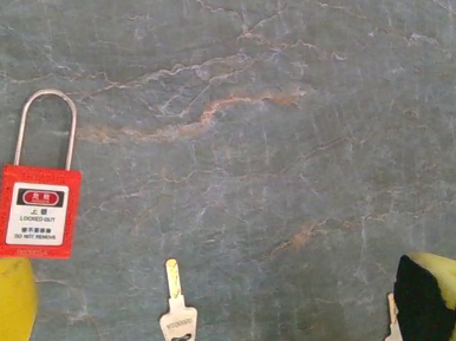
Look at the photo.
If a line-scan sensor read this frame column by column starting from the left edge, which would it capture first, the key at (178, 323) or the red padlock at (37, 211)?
the red padlock
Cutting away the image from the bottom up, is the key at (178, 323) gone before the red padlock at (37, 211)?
yes
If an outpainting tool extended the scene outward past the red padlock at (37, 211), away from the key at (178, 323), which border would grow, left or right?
left
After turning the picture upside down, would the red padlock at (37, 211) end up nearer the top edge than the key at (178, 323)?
no
